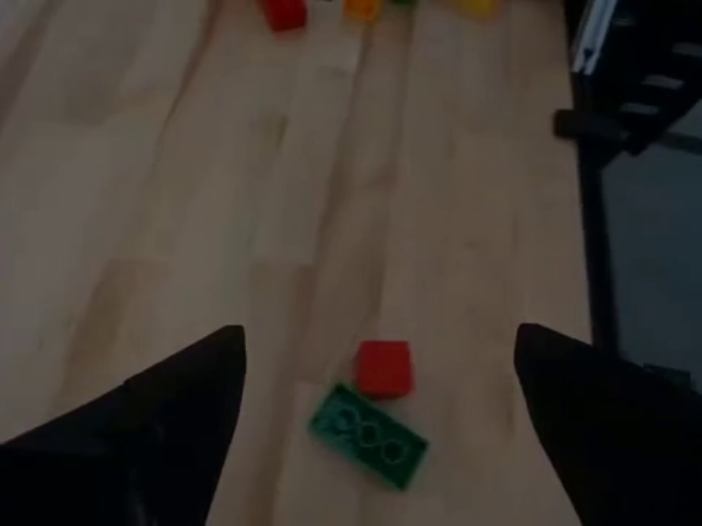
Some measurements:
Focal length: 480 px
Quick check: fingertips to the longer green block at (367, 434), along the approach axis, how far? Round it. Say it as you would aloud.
twelve centimetres

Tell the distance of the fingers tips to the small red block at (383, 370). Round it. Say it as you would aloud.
seventeen centimetres

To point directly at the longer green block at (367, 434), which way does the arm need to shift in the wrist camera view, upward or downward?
down

